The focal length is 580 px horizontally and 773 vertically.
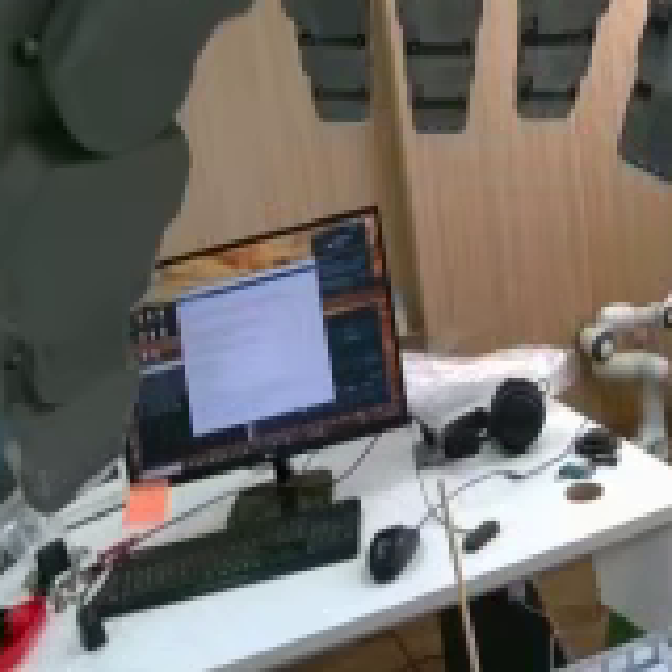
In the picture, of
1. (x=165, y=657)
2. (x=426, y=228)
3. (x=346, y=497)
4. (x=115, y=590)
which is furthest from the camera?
(x=426, y=228)

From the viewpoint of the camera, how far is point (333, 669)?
195.8cm

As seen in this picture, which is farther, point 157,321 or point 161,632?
point 157,321

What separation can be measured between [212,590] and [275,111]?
6.514 feet

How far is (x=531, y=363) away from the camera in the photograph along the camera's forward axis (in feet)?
3.942

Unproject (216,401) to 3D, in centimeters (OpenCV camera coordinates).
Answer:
(-22.1, 9.2, 110.6)

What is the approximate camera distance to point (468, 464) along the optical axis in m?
1.073

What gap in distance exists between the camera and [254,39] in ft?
8.427

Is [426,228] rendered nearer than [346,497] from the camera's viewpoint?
No

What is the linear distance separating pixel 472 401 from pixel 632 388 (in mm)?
1822

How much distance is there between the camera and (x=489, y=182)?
247.8cm

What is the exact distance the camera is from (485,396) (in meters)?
1.169

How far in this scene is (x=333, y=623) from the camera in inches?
29.54

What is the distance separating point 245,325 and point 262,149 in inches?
63.99

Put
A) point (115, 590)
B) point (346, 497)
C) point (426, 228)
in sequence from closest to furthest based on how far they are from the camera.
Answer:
point (115, 590), point (346, 497), point (426, 228)

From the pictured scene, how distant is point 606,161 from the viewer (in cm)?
257.4

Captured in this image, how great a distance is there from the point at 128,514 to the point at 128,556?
0.056 m

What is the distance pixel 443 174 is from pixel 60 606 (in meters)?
1.925

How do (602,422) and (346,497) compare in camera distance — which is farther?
(602,422)

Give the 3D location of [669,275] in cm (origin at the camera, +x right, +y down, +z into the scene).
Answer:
(164.3, -22.7, 267.3)

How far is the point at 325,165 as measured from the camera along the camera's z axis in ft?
8.621

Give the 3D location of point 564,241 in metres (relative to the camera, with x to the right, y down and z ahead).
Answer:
(1.050, -0.328, 2.549)

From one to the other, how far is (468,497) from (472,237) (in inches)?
65.50
